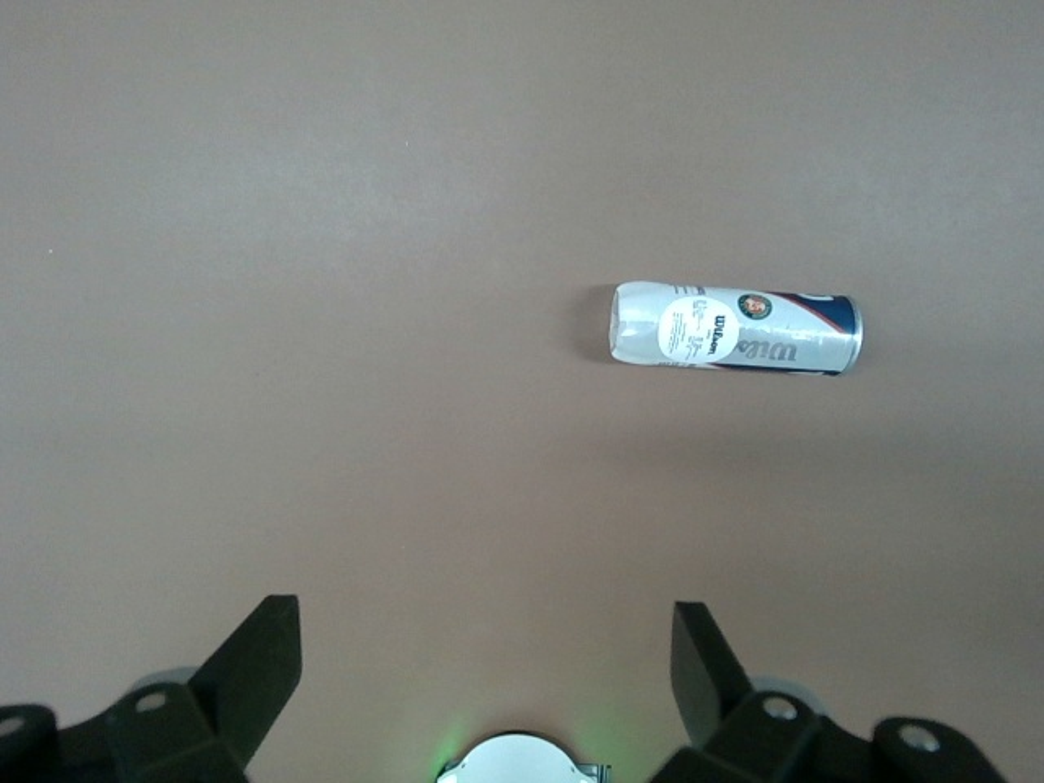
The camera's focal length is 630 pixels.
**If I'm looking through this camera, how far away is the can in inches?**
21.5 in

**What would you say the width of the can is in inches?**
2.8 in

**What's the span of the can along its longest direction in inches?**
8.7 in

